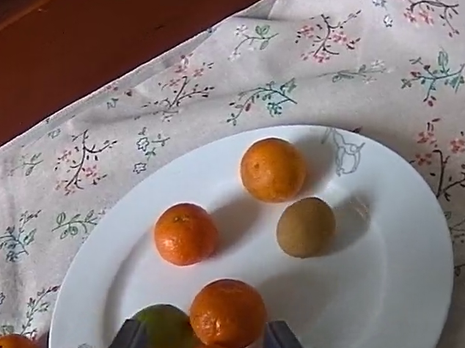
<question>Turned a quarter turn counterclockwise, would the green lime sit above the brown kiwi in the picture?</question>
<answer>no</answer>
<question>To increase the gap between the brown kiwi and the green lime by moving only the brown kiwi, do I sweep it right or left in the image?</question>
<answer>right</answer>
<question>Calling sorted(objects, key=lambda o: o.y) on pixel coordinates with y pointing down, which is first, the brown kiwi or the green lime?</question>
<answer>the brown kiwi</answer>
